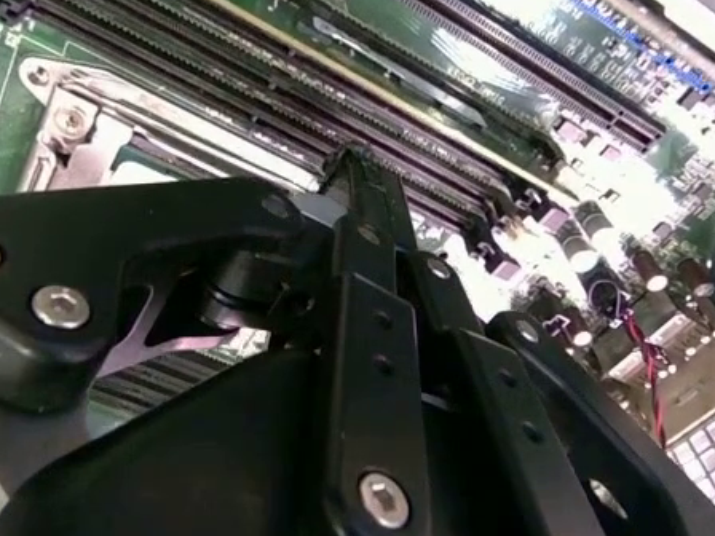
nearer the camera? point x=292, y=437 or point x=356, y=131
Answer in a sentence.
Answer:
In this photo, of point x=292, y=437 and point x=356, y=131, the one closer to the camera is point x=292, y=437.
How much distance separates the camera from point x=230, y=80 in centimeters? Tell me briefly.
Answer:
Point x=230, y=80 appears at a camera distance of 16.0 centimetres.
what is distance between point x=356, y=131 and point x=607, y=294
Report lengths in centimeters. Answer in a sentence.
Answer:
The vector from point x=356, y=131 to point x=607, y=294 has a length of 9.4 centimetres.
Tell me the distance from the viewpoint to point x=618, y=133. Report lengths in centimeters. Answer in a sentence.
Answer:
As far as I can tell, point x=618, y=133 is 16.8 centimetres from the camera.
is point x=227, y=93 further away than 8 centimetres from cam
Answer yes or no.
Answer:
yes
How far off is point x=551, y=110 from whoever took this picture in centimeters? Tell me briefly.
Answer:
Point x=551, y=110 has a depth from the camera of 17.2 centimetres.
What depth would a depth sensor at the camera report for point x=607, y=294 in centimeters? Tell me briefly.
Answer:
From the lens, point x=607, y=294 is about 20.0 centimetres away.
